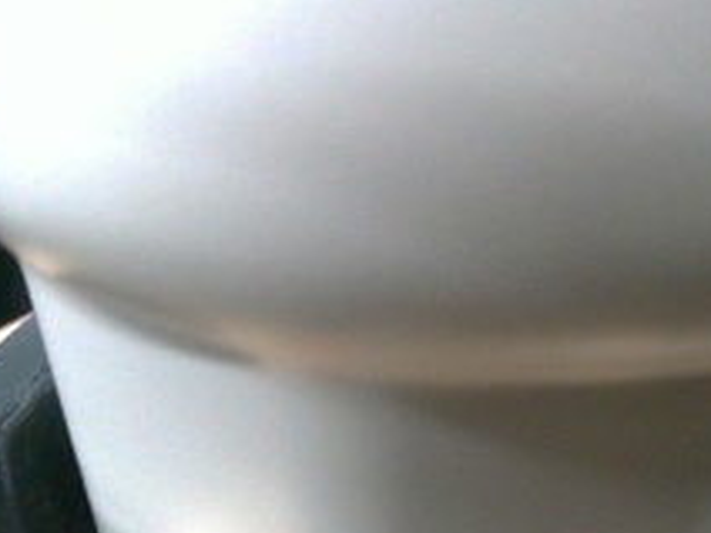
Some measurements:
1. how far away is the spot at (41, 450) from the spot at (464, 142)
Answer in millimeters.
55 millimeters
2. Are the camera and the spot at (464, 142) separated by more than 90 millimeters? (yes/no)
no
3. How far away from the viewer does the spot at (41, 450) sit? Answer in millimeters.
73 millimeters
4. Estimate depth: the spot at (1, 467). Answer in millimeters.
69 millimeters
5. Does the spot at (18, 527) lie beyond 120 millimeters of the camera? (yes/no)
no
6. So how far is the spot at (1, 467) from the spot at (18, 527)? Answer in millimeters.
7 millimeters
